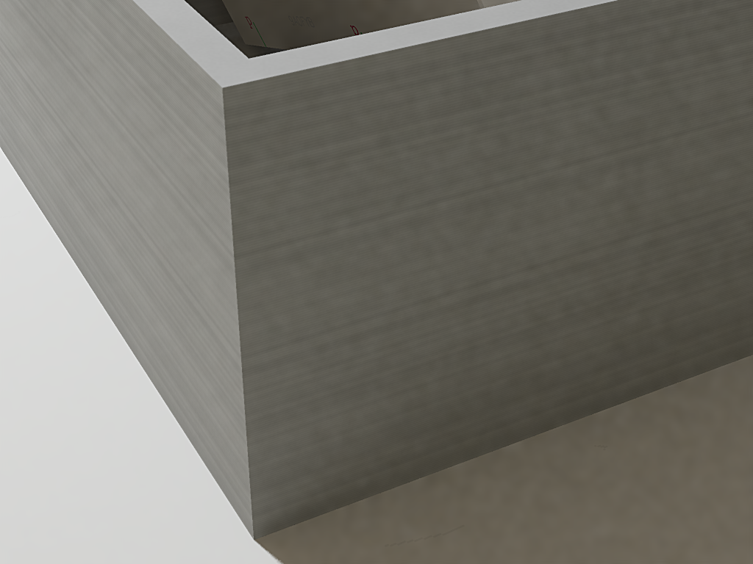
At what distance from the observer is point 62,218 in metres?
0.42

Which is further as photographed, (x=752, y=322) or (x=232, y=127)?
(x=752, y=322)

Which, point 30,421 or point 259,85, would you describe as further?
point 30,421

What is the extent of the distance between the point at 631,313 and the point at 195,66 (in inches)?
5.57

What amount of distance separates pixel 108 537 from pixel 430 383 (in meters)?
0.09

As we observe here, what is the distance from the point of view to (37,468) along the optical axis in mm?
342

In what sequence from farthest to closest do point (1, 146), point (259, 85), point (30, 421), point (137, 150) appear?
point (1, 146) → point (30, 421) → point (137, 150) → point (259, 85)

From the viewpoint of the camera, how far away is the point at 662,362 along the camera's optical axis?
0.36m

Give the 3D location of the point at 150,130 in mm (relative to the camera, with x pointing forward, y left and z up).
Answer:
(305, 52, 35)

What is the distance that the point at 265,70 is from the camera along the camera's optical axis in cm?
26.0

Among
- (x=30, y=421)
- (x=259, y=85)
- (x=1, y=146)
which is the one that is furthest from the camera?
(x=1, y=146)

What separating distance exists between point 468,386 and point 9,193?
0.21 metres

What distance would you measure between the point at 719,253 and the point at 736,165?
1.04 inches

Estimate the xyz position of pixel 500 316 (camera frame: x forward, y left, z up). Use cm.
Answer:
(32.3, -3.0, -0.8)

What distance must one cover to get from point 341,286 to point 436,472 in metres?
0.07

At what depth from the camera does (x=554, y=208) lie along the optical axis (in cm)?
31.4

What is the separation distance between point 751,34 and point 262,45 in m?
0.27

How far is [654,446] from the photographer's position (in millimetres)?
349

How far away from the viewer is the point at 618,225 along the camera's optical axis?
1.074ft

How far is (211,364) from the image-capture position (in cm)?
31.2

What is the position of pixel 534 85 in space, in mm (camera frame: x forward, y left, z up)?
(291, -35, 43)

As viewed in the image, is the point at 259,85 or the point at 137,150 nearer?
the point at 259,85

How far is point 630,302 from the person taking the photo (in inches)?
13.55
